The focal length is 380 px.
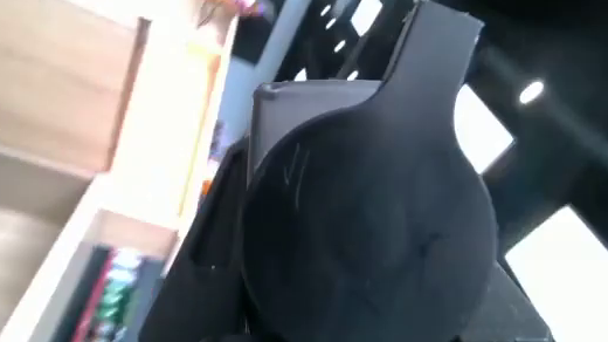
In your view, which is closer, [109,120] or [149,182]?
[109,120]

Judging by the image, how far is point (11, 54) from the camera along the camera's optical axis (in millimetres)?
575

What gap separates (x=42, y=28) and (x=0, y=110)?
18.4cm

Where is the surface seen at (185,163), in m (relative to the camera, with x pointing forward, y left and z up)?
(1.008, 0.320, 0.021)

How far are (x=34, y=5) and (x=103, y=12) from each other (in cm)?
10.0

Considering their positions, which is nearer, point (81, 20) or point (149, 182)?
point (81, 20)

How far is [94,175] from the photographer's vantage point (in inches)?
27.27

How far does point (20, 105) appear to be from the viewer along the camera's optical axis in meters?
0.626

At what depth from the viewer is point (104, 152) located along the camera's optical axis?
68.8 cm

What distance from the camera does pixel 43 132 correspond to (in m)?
0.659

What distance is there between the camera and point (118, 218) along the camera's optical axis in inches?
29.20

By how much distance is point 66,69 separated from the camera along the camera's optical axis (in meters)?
0.597

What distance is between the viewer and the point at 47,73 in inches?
23.54

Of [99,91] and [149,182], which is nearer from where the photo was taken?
[99,91]

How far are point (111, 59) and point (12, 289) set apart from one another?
0.407 meters

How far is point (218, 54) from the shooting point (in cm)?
143.4

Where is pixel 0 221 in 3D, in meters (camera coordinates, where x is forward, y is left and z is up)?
(0.649, 0.547, -0.092)

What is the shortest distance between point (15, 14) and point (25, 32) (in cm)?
2.6

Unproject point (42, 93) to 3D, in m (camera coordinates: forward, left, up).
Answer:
(0.617, 0.444, 0.132)

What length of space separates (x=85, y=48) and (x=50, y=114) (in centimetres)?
14.9

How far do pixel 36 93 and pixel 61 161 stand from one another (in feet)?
0.439
